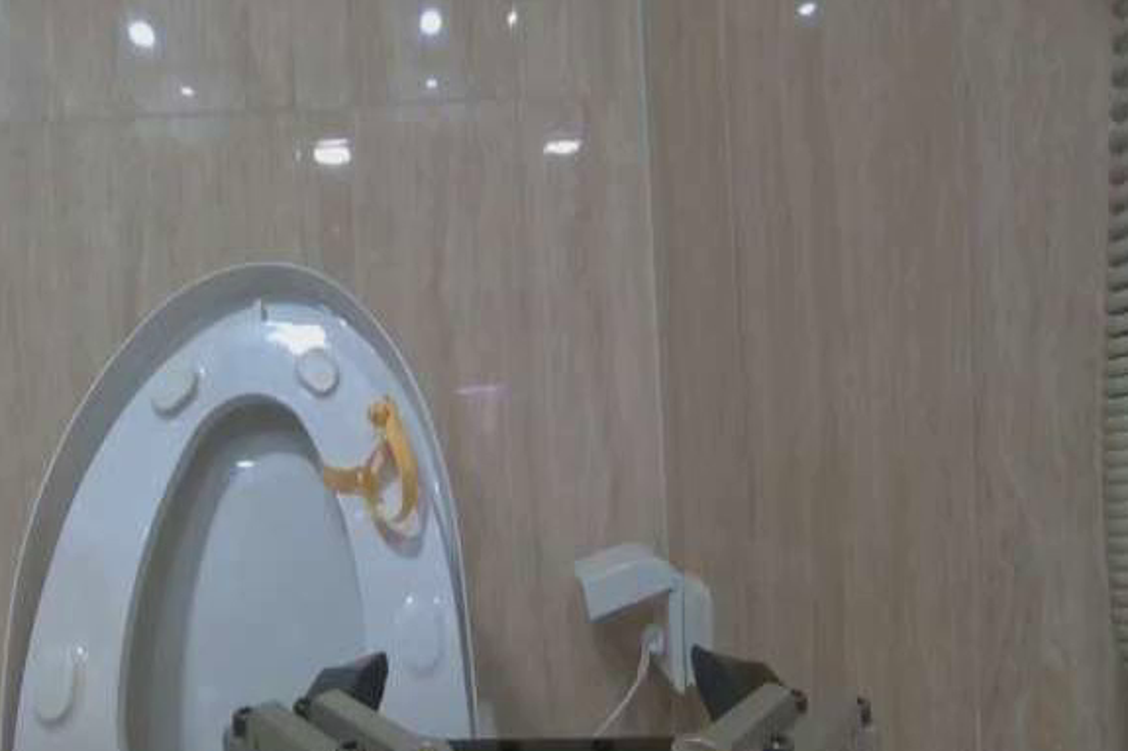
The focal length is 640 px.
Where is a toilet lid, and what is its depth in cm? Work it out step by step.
Position in the image: (205, 569)
Edges: (13, 606), (464, 594)
Size in the image = √((464 - 13)² + (606 - 594)²) = 451 px
Physical size ≈ 36.5 cm
Depth = focal length × physical size / size in the image = 640 × 36.5 / 451 = 51.8 cm
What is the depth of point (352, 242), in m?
0.840
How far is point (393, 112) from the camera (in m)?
0.836
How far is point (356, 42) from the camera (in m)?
0.828
